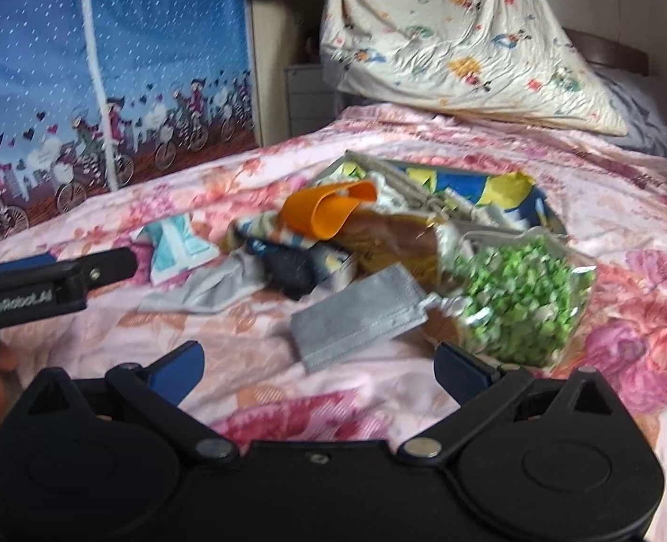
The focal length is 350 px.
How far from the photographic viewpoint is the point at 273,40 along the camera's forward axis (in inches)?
60.02

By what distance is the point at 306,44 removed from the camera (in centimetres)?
170.5

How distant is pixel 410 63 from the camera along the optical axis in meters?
1.29

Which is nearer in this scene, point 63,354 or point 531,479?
point 531,479

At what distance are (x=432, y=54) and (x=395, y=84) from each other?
30.2cm

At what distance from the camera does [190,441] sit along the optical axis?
59 mm

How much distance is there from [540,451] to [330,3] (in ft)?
5.92

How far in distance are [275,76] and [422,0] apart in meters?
0.87

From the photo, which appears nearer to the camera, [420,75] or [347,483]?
[347,483]

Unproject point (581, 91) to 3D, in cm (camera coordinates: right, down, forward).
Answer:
(100.1, -74.3, 103.9)

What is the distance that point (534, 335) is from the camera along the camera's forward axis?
25.0 centimetres

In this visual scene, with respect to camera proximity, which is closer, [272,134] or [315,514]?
[315,514]

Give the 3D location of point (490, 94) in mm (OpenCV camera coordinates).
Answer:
(578, -659, 1106)

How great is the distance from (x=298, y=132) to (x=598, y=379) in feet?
6.03

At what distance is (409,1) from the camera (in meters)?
1.37

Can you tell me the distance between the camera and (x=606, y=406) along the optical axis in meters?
0.07

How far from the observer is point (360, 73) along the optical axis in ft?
4.14
